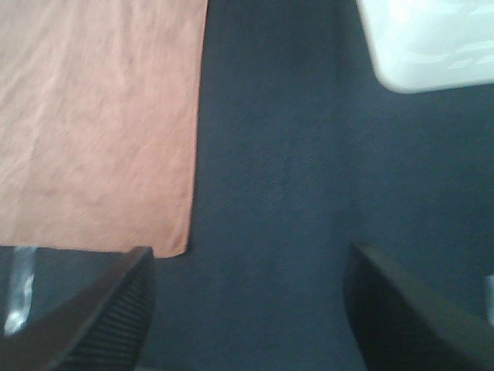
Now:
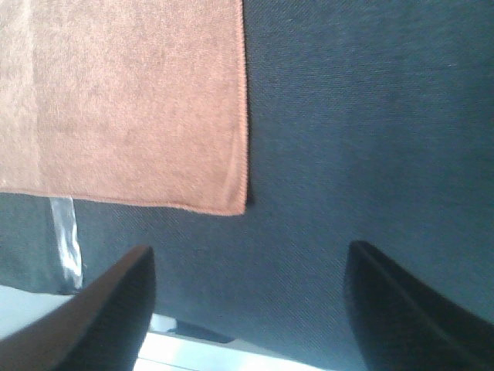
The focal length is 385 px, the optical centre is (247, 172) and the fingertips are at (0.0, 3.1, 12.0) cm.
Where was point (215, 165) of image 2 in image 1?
[164, 223]
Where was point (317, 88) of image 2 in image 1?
[239, 174]
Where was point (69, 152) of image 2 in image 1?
[45, 211]
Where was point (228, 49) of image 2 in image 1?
[185, 147]
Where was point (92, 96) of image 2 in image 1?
[76, 171]
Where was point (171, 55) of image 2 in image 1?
[144, 149]
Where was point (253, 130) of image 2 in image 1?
[196, 198]
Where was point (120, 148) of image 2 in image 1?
[90, 209]
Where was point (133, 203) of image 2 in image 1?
[93, 250]
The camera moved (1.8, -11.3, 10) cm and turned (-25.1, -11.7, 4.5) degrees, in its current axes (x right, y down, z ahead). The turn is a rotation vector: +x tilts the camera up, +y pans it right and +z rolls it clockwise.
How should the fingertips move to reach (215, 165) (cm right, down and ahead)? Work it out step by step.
Match in image 1: (164, 223)
Lens distortion: small
With the camera's turn undone = (164, 223) rotated by (25.1, 11.7, -4.5) degrees = (241, 54)
Disparity in y = 54 - 165 = -111 px
Pixels from centre = 54 - 172 = -118 px
Depth = (focal length × move down - pixels from centre × move ahead) / disparity = (385 × (-11.3) - (-118) × 10) / (-111) = (-4350.5 - (-1180)) / (-111) = -3170.5 / (-111) = 28.6 cm
Right of the camera = (x - centre x) × depth / focal length = (215 - 247) × 28.6 / 385 = -2.4 cm
Down from the camera = (y - centre y) × depth / focal length = (165 - 172) × 28.6 / 385 = -0.5 cm
Offset = (right, down, depth) - fingertips = (-2.4, -0.5, 28.6) - (0.0, 3.1, 12.0) = (-2.4, -3.6, 16.6) cm
Is that point where the fingertips would close? no
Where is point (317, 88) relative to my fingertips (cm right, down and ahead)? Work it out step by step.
Match in image 1: (239, 174)
Lens distortion: small
With the camera's turn undone = (239, 174) rotated by (25.1, 11.7, -4.5) degrees = (316, -11)
Disparity in y = -11 - 88 = -99 px
Pixels from centre = -11 - 172 = -183 px
Depth = (focal length × move down - pixels from centre × move ahead) / disparity = (385 × (-11.3) - (-183) × 10) / (-99) = (-4350.5 - (-1830)) / (-99) = -2520.5 / (-99) = 25.5 cm
Right of the camera = (x - centre x) × depth / focal length = (317 - 247) × 25.5 / 385 = 4.6 cm
Down from the camera = (y - centre y) × depth / focal length = (88 - 172) × 25.5 / 385 = -5.6 cm
Offset = (right, down, depth) - fingertips = (4.6, -5.6, 25.5) - (0.0, 3.1, 12.0) = (4.6, -8.7, 13.5) cm
Is that point where the fingertips would close? no
